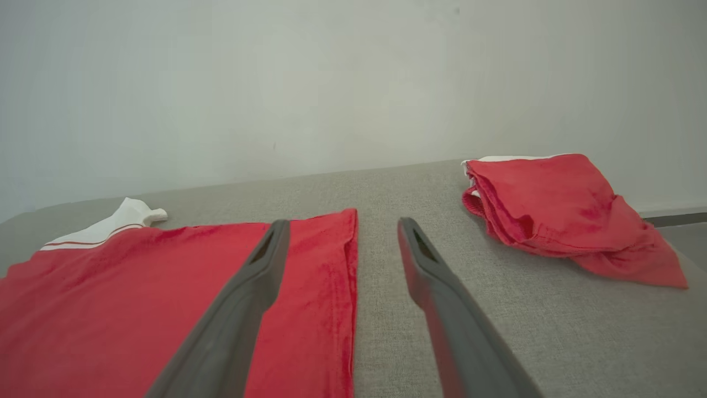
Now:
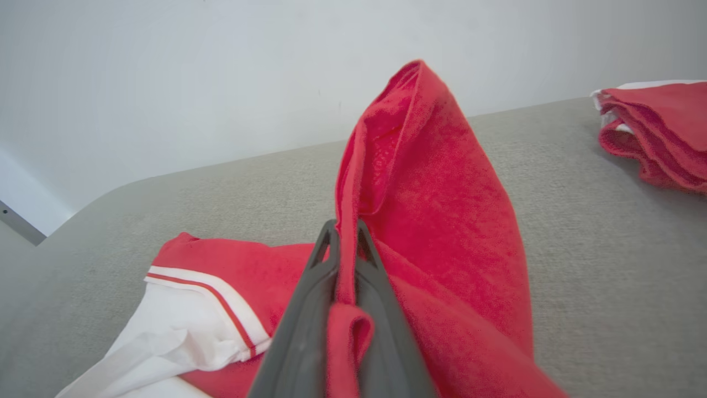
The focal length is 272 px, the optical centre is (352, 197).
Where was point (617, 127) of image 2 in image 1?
[472, 192]
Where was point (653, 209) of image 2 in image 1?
[490, 258]
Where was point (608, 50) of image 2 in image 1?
[495, 119]
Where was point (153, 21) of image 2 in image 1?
[85, 47]
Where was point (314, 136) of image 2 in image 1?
[247, 171]
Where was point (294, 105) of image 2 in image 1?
[229, 141]
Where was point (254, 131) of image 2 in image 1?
[185, 162]
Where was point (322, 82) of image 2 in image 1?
[257, 123]
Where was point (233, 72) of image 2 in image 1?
[167, 105]
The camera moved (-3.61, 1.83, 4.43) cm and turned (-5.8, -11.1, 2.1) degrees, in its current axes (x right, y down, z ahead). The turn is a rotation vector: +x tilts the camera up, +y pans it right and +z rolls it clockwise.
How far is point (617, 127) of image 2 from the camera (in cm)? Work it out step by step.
Match in image 1: (472, 192)
Lens distortion: too large to triangulate
Depth by eye ≈ 21.2 cm
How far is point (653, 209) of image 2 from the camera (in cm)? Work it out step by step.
Match in image 1: (490, 258)
Lens distortion: too large to triangulate
Depth by eye ≈ 18.1 cm
